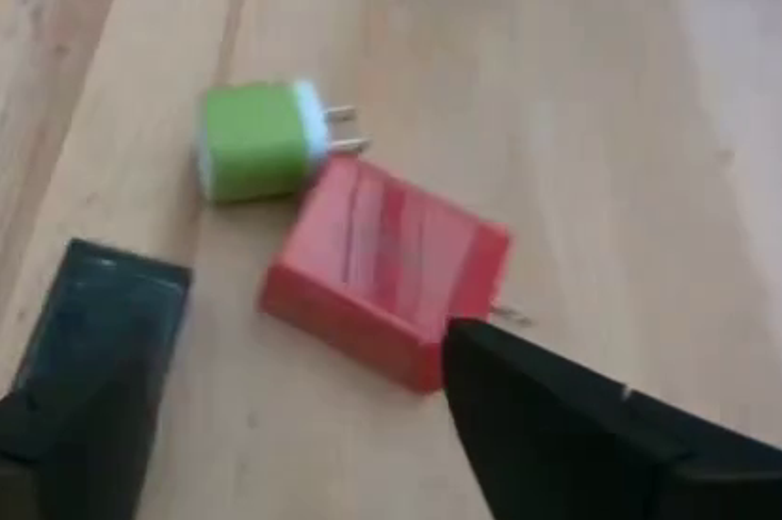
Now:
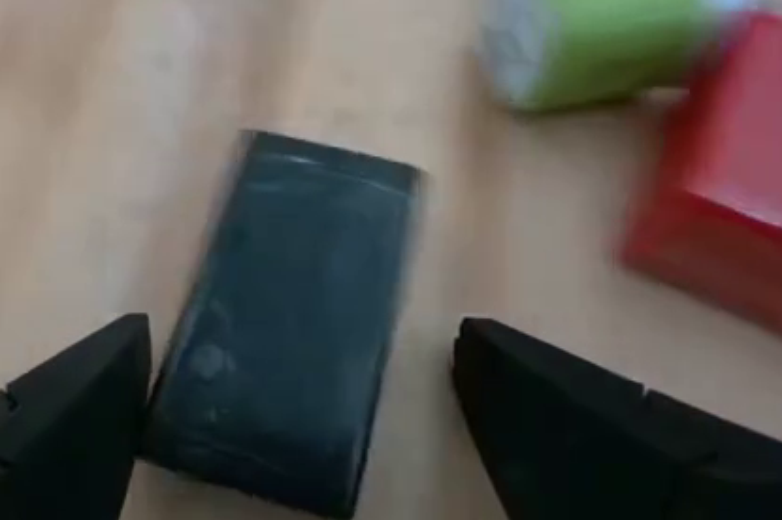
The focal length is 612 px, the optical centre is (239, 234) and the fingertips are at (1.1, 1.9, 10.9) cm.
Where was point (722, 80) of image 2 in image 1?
[310, 194]
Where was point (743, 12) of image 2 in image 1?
[327, 152]
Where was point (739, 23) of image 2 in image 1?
[325, 158]
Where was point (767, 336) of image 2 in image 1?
[344, 356]
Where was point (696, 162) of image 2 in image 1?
[284, 247]
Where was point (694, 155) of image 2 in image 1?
[287, 242]
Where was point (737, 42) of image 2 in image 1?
[324, 170]
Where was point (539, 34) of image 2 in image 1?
[214, 156]
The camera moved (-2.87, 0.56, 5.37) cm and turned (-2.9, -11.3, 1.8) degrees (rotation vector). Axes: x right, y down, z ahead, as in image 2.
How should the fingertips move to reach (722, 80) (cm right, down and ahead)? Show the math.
Same point in image 1: (310, 194)
Lens distortion: small
Without the rotation = (310, 194) rotated by (2.9, 11.3, -1.8) degrees = (436, 156)
Parallax in x = 436 - 722 = -286 px
Pixels from centre = 436 - 239 = 197 px
Depth = (focal length * move right - pixels from centre * move ahead) / parallax = (612 * (-2.87) - 197 * 5.37) / (-286) = (-1756.44 - 1057.89) / (-286) = -2814.33 / (-286) = 9.8 cm
Right of the camera = (x - centre x) * depth / focal length = (722 - 239) * 9.8 / 612 = 7.7 cm
Down from the camera = (y - centre y) * depth / focal length = (80 - 234) * 9.8 / 612 = -2.5 cm
Offset = (right, down, depth) - fingertips = (7.7, -2.5, 9.8) - (1.1, 1.9, 10.9) = (6.6, -4.4, -1.1) cm
Between the fingers? no
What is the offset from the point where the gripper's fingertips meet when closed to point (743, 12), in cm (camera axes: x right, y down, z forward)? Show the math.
Same point in image 1: (327, 152)
Lens distortion: small
Without the rotation = (327, 152) rotated by (2.9, 11.3, -1.8) degrees = (453, 110)
Parallax in x = 453 - 743 = -290 px
Pixels from centre = 453 - 239 = 214 px
Depth = (focal length * move right - pixels from centre * move ahead) / parallax = (612 * (-2.87) - 214 * 5.37) / (-290) = (-1756.44 - 1149.18) / (-290) = -2905.62 / (-290) = 10.0 cm
Right of the camera = (x - centre x) * depth / focal length = (743 - 239) * 10.0 / 612 = 8.2 cm
Down from the camera = (y - centre y) * depth / focal length = (12 - 234) * 10.0 / 612 = -3.6 cm
Offset = (right, down, depth) - fingertips = (8.2, -3.6, 10.0) - (1.1, 1.9, 10.9) = (7.1, -5.5, -0.9) cm
Between the fingers? no
